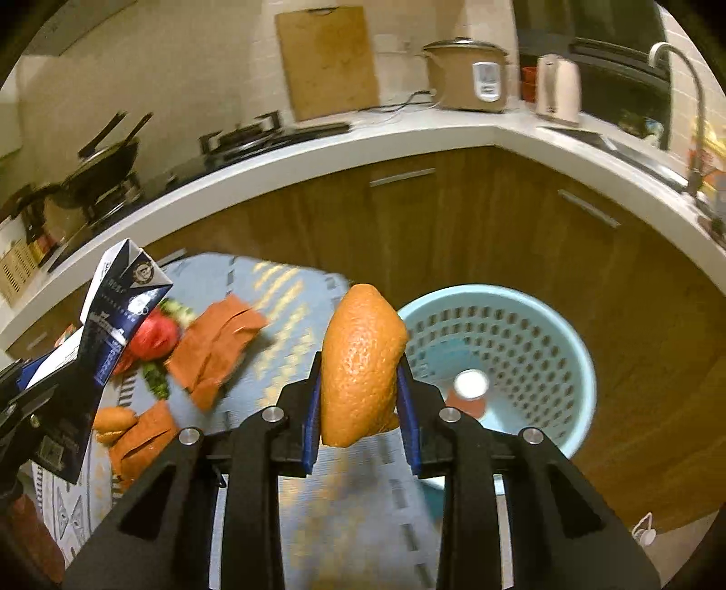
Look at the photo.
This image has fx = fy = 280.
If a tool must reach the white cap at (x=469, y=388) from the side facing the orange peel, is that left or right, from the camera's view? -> left
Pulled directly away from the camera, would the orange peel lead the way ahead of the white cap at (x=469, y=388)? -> no
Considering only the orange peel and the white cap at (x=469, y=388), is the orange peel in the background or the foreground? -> the foreground
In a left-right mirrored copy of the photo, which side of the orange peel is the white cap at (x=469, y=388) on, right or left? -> left
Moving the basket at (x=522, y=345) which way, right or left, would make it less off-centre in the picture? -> left
